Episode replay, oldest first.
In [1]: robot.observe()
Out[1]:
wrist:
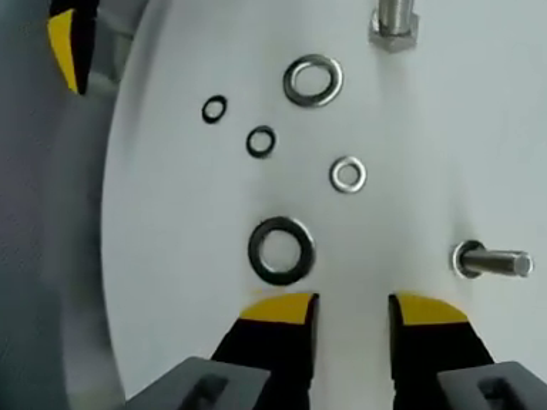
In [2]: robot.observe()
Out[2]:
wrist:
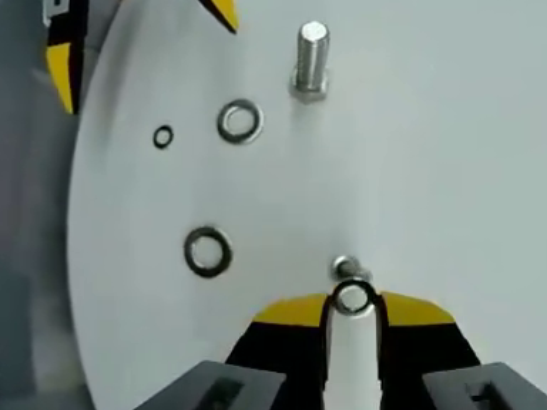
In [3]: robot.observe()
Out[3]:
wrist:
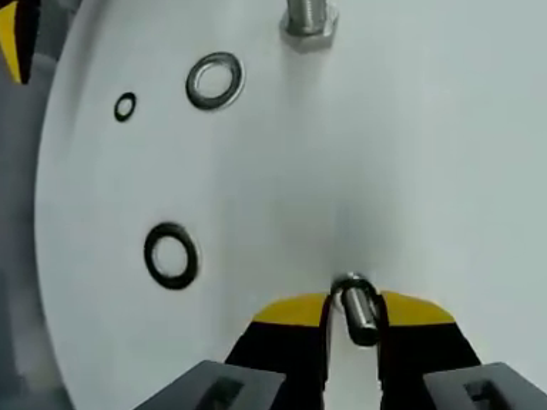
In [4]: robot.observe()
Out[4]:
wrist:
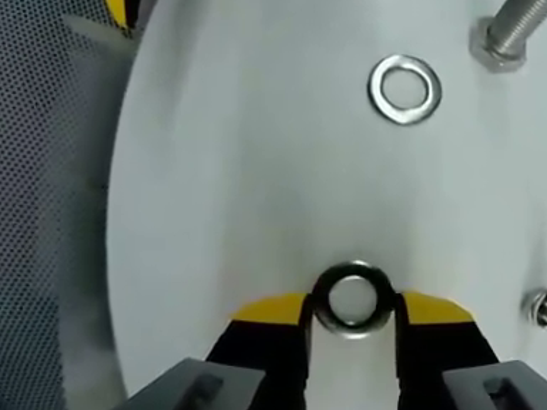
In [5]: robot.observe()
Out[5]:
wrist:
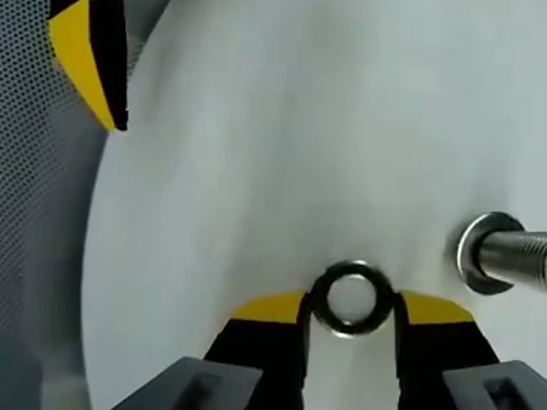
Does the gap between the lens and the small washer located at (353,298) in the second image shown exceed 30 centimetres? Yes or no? No.
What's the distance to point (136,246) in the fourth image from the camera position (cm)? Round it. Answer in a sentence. Point (136,246) in the fourth image sits about 15 centimetres away.
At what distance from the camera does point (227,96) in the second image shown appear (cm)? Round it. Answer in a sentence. I'd estimate 22 centimetres.
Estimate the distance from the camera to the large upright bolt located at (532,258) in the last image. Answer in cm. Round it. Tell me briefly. Around 6 centimetres.
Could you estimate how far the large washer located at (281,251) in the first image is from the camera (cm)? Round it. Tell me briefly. Depth: 16 centimetres.
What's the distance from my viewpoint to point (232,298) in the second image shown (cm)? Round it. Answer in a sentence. It's roughly 20 centimetres from the lens.
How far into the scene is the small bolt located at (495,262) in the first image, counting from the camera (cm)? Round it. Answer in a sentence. It's 9 centimetres away.
